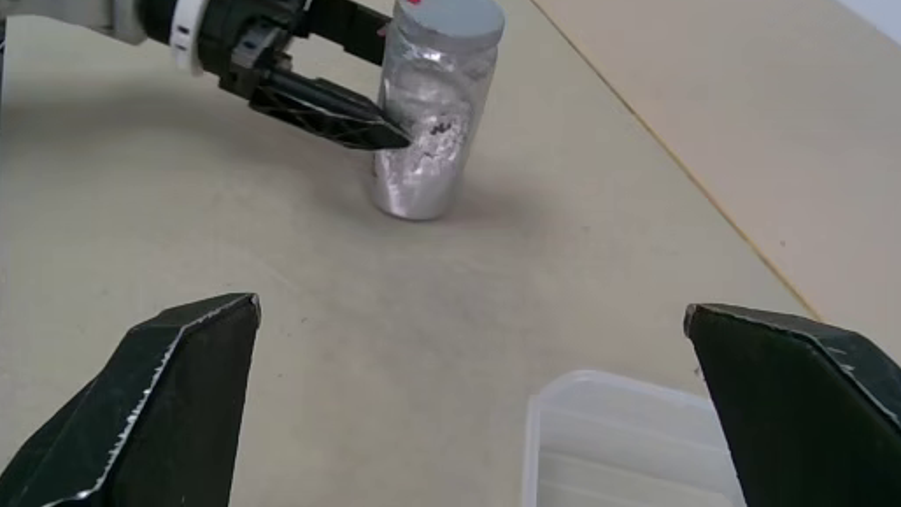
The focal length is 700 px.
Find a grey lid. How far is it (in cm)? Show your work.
Pixel: (446, 16)
Opposite edges: (397, 2), (502, 31)
Apparent size = √((502 - 397)² + (31 - 2)²) = 109 px
Physical size ≈ 4.6 cm
Distance from the camera = focal length × physical size / apparent size = 700 × 4.6 / 109 = 29.5 cm
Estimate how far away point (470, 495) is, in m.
0.27
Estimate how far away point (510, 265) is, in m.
0.36
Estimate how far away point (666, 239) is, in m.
0.40
